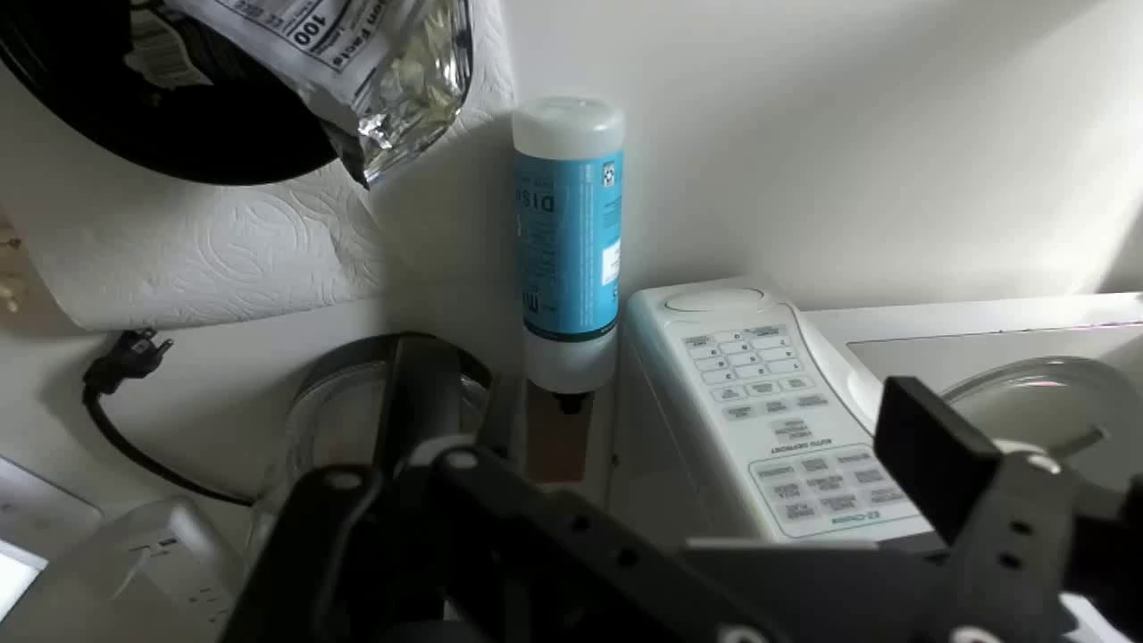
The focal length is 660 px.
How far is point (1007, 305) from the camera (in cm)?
50.1
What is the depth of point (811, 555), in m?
0.095
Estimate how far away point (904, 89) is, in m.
0.408
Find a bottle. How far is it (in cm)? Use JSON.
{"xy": [565, 128], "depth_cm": 34.2}
